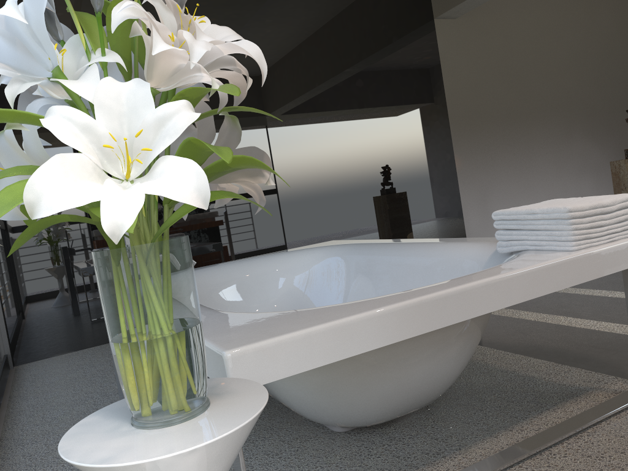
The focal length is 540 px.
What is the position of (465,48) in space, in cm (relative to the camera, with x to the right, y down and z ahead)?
(152, -182, 543)

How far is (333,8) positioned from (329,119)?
0.99 metres

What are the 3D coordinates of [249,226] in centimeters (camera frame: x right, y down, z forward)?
(-51, -3, 436)

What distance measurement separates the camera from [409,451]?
1579 millimetres

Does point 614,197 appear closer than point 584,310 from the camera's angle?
Yes

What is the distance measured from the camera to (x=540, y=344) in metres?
2.32

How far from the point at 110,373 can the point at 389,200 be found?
2.88 m

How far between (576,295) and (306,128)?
8.23 feet

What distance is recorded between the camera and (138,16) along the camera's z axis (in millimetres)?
712

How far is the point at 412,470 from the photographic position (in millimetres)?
1471

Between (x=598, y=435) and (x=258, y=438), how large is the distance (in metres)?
1.04

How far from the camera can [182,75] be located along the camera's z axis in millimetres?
712

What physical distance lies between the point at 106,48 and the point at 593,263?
1.36 meters

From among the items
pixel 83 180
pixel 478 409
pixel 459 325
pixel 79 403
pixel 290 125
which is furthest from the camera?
pixel 290 125

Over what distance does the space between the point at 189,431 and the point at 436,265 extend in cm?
161

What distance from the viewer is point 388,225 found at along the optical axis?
4962 mm

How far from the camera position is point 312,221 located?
4.62 meters

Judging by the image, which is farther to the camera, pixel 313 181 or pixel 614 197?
pixel 313 181

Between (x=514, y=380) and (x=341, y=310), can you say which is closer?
(x=341, y=310)

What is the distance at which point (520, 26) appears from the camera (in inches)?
228

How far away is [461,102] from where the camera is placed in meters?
5.39

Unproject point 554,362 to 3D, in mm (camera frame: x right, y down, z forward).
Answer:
(926, 510, 2092)

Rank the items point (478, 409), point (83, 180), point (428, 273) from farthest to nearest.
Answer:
point (428, 273) > point (478, 409) > point (83, 180)
